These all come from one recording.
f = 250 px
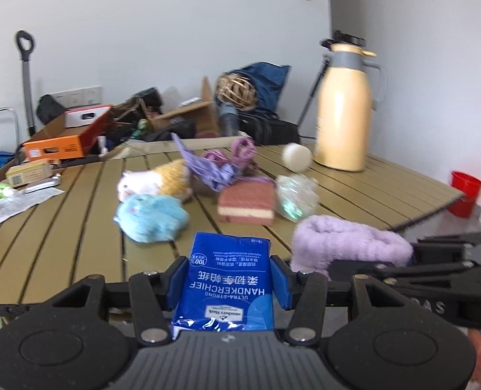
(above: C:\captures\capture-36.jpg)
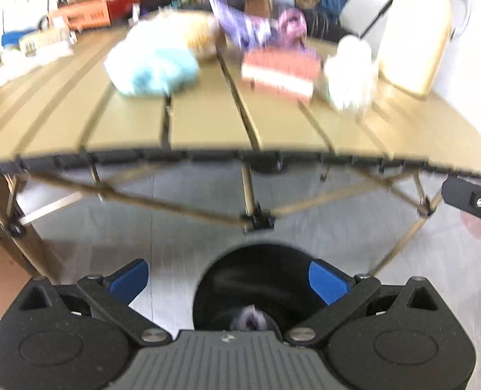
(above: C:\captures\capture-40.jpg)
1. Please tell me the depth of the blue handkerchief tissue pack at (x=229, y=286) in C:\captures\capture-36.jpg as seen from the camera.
13.0 centimeters.
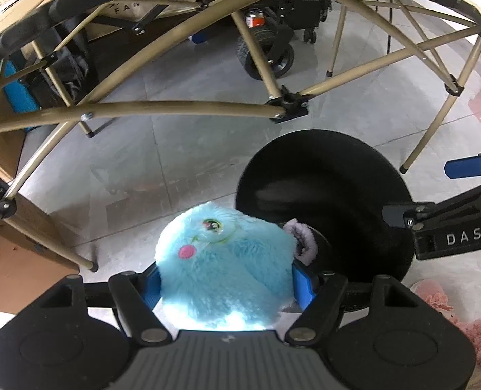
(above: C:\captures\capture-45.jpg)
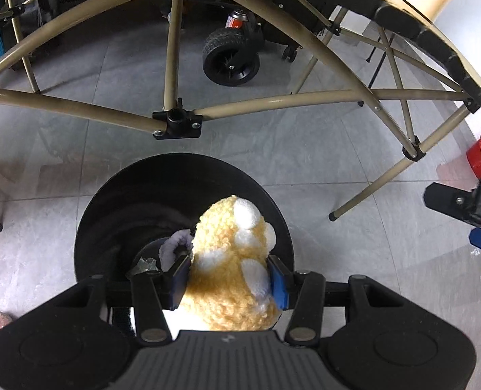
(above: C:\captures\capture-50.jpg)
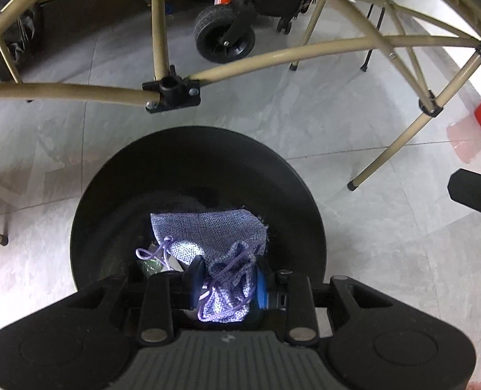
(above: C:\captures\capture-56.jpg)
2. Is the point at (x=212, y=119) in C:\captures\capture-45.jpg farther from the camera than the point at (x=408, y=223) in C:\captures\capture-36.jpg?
Yes.
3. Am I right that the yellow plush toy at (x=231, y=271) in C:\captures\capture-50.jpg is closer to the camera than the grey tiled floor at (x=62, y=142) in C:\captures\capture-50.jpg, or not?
Yes.
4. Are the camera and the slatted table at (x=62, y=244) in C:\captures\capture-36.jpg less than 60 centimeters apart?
Yes.
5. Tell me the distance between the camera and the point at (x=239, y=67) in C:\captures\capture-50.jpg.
66.8 centimeters.
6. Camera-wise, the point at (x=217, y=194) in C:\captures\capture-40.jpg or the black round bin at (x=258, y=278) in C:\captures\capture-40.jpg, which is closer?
The black round bin at (x=258, y=278) in C:\captures\capture-40.jpg.
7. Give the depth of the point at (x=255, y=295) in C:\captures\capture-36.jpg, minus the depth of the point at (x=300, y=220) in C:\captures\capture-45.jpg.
-38.4 centimeters.
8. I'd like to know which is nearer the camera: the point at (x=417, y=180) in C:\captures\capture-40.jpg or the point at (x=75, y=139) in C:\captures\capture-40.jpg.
The point at (x=75, y=139) in C:\captures\capture-40.jpg.
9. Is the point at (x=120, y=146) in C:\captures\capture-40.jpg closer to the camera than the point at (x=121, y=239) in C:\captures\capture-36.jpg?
Yes.
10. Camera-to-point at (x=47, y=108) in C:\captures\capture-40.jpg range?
18.3 centimeters.
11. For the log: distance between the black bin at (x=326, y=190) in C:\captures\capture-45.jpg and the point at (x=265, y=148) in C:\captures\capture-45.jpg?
16.1 centimeters.
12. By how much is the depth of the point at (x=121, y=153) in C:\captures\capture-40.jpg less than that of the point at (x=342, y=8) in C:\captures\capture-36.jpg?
204.7 centimeters.
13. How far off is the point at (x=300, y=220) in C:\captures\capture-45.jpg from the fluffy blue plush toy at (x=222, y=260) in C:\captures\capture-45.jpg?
41.4 centimeters.
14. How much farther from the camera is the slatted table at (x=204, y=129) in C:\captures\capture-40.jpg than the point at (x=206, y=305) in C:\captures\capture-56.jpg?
3.6 centimeters.
